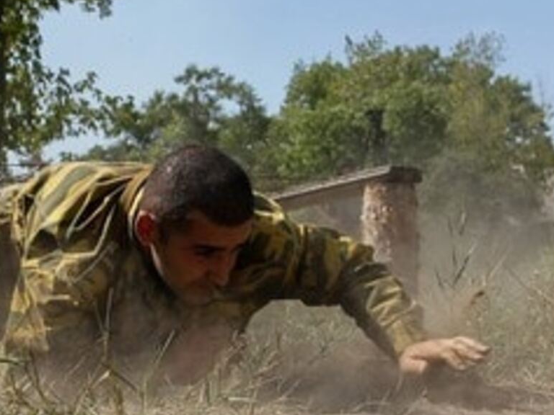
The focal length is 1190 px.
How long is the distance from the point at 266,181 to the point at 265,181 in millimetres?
353

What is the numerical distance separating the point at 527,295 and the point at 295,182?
418cm

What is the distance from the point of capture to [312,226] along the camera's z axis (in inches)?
152

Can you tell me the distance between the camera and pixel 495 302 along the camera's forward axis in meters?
4.59

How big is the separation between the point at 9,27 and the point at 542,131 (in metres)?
26.7

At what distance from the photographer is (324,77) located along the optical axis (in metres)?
49.0

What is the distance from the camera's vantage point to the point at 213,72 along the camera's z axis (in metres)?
50.1

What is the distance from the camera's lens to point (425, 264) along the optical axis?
24.9 feet

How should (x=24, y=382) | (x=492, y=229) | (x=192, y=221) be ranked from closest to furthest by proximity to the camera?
(x=24, y=382) → (x=192, y=221) → (x=492, y=229)

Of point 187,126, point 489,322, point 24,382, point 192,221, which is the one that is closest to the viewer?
point 24,382

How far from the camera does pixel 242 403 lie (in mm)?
2667

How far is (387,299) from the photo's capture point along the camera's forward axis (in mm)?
3569

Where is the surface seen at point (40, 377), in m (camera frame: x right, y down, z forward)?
(-0.59, 0.43, 2.93)

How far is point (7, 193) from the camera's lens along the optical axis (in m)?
3.84

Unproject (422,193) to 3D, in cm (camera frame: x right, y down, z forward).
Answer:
(287, -27, 2439)

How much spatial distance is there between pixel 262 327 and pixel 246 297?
96 cm

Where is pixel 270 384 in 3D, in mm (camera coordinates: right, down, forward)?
(-19, 503, 3397)

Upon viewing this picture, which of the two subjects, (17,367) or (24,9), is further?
(24,9)

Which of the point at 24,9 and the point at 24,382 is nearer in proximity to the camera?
the point at 24,382

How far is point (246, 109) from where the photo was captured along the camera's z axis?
165ft

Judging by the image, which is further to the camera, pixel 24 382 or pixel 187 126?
pixel 187 126

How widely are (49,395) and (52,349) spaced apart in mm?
448

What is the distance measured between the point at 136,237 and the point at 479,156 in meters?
33.8
